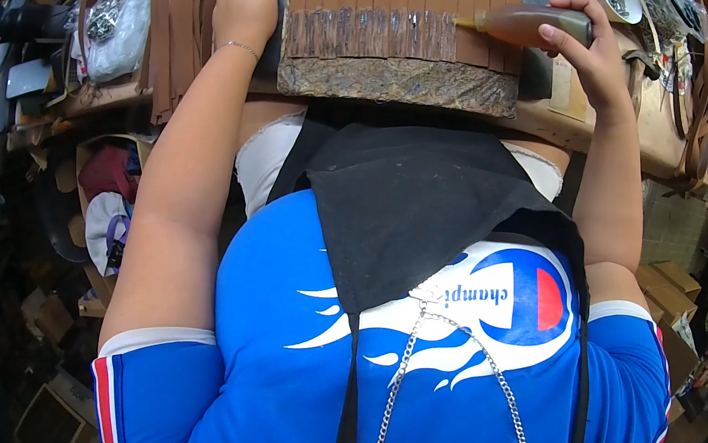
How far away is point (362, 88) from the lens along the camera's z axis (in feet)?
0.993

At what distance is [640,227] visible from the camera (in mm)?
205

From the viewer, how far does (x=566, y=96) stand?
0.291 meters

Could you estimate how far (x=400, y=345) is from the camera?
14.3 centimetres

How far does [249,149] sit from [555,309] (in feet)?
1.294

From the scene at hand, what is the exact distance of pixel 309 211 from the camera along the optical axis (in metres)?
0.185

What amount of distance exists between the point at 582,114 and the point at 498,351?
14.65 inches

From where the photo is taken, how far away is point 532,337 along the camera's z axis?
0.462 feet

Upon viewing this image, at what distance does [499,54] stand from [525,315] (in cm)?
28.7

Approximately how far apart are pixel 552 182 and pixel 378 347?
16.27 inches

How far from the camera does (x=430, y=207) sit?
0.179m

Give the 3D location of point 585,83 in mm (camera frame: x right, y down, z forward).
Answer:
(220, -135, 187)

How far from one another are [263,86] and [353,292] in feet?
1.084

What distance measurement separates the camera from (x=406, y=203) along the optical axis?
0.180m

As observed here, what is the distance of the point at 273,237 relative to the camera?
0.181m

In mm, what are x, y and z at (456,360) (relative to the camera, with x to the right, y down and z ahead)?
(56, 79, 141)

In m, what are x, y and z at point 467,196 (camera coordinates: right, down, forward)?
(0.077, -0.017, 0.187)
